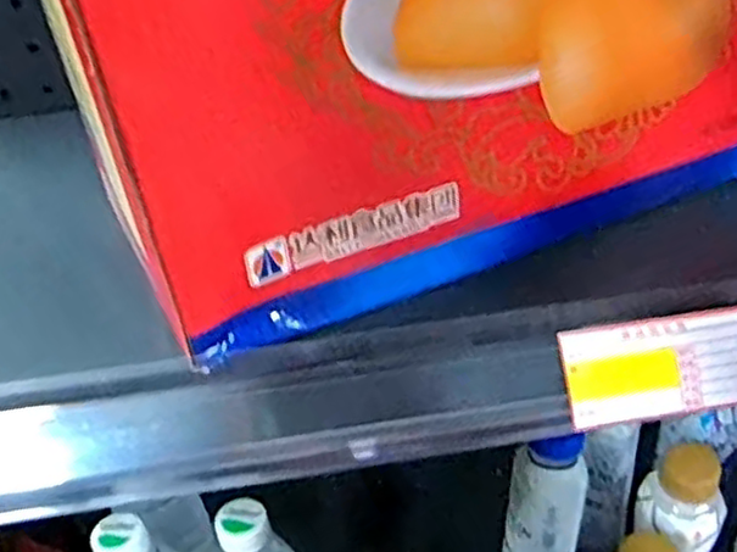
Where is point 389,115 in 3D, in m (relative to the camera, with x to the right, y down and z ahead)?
(0.008, -0.057, 0.295)

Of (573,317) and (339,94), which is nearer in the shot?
(339,94)

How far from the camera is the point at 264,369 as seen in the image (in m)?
0.316

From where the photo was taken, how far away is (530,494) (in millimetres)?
572

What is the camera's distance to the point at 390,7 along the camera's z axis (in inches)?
10.77

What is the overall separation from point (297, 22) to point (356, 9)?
2.1cm

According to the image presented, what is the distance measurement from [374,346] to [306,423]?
0.131 ft

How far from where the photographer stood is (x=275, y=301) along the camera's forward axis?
1.040 feet

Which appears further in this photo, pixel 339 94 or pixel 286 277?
pixel 286 277

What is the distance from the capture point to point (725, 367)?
314mm

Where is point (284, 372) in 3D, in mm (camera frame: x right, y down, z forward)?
(-32, 37, 317)

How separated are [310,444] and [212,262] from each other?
81 millimetres

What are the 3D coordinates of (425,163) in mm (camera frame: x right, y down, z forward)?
(22, -43, 315)

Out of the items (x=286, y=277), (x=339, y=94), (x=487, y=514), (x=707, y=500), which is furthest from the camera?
(x=487, y=514)

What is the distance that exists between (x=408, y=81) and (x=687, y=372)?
15.6 cm

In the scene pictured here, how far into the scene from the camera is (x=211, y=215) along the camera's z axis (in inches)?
11.24

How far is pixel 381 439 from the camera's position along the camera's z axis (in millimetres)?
319

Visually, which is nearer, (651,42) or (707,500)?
(651,42)

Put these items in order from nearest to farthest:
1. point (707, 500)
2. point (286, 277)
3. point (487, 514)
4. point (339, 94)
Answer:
1. point (339, 94)
2. point (286, 277)
3. point (707, 500)
4. point (487, 514)

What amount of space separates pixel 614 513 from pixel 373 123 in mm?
467

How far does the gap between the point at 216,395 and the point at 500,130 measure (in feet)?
0.492

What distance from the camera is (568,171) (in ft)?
1.124

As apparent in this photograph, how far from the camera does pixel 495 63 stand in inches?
12.00
